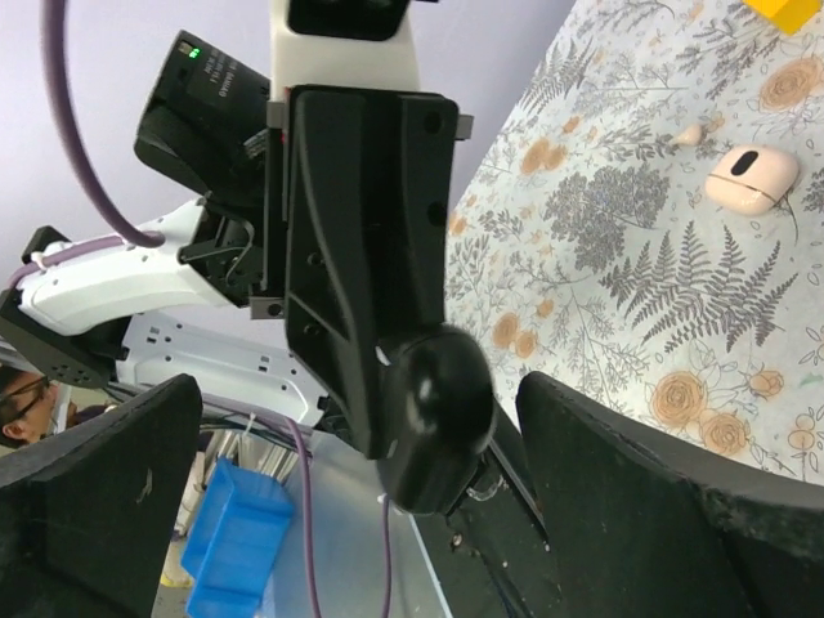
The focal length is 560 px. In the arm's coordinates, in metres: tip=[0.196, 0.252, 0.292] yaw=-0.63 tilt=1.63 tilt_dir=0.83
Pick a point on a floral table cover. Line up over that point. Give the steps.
Floral table cover: at (711, 316)
Going straight down, the gripper lands at: (387, 394)
Offset right in the picture ≈ -0.006 m (measured parallel to the ground, though from here the point appears right of the landing spot)
Offset up in the picture ≈ 0.181 m
Picture right, in the arm's axes = (cos(yaw), sin(yaw)) = (cos(-0.63), sin(-0.63)) = (0.808, -0.589)
Picture up, in the arm's axes = (-sin(yaw), cos(yaw)) = (0.589, 0.808)
Move = offset right × picture right + offset up × picture up = -0.006 × (0.808, -0.589) + 0.181 × (0.589, 0.808) = (0.102, 0.150) m
New position = tip + move = (0.196, 0.252) + (0.102, 0.150) = (0.298, 0.402) m
Distance to move = √(0.102² + 0.150²) = 0.181 m
Lined up already (within 0.02 m)? 0.181 ≥ 0.02, so no
